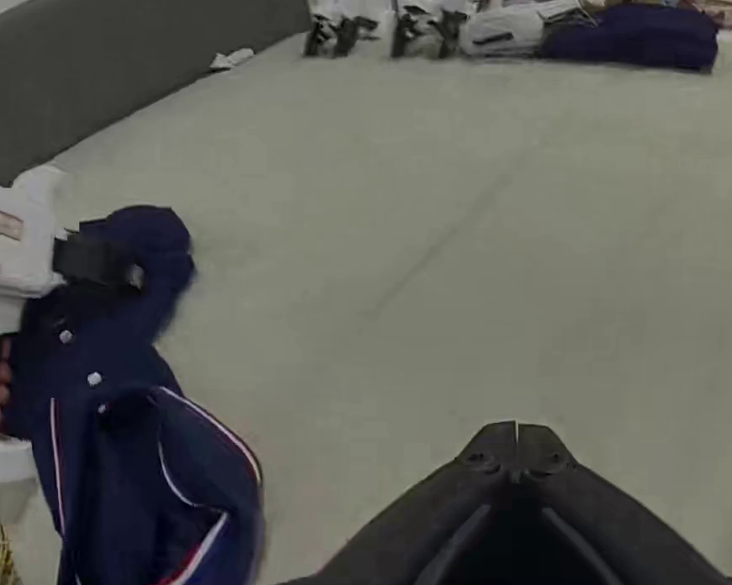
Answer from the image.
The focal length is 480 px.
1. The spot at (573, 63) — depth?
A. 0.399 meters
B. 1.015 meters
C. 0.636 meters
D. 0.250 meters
C
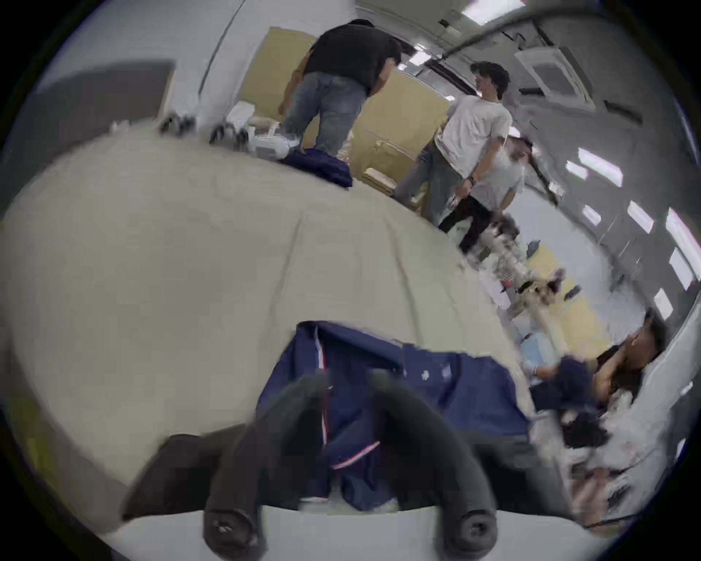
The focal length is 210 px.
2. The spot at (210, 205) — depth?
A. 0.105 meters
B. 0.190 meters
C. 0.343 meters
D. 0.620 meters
C
